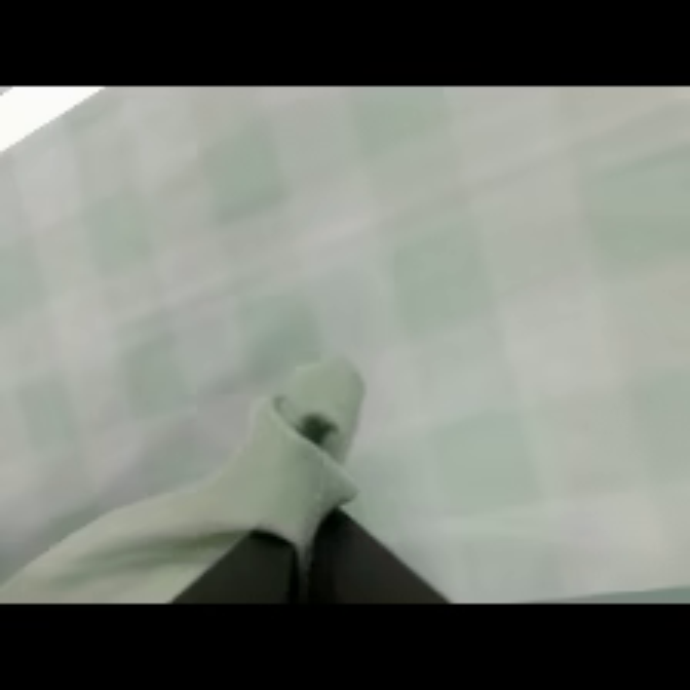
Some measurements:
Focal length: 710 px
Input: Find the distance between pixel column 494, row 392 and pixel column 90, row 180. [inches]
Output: About 9.2 in apart.
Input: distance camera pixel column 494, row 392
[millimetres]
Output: Roughly 282 mm.
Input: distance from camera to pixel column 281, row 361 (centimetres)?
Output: About 32.6 cm from the camera.
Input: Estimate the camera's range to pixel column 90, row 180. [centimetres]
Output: The depth is 36.9 cm.
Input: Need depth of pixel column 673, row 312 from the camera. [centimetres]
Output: 25.1 cm.
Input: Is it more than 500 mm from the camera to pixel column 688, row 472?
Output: nope
